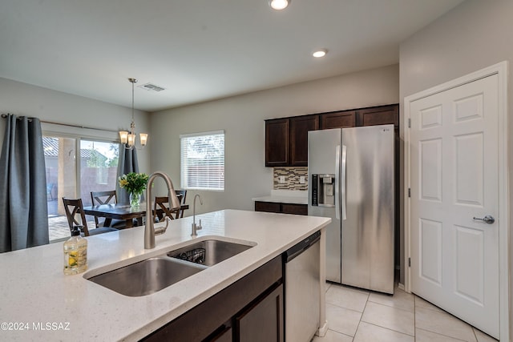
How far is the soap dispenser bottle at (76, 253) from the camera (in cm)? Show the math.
Edges: (75, 225), (75, 274)
Real size ~ 19.8 cm
Apparent size = 274 - 225 = 49 px
Focal length ~ 260 px
Distance from the camera = focal length * real size / apparent size = 260 * 19.8 / 49 = 105.1 cm
